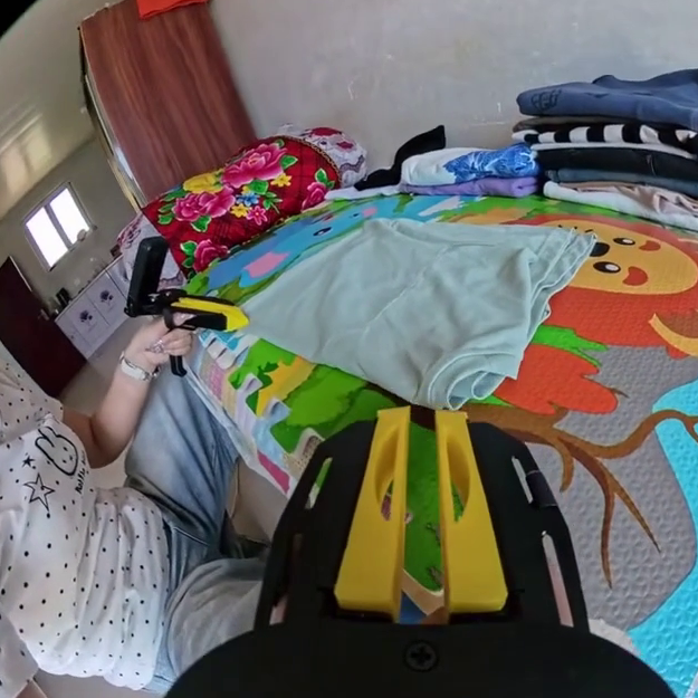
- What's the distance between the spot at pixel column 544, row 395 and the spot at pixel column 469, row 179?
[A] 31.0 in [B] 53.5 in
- A
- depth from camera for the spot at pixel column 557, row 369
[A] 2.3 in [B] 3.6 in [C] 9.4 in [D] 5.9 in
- C
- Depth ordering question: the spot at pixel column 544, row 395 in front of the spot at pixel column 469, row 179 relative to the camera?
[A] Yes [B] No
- A
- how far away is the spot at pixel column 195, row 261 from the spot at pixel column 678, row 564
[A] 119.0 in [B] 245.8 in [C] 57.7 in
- C
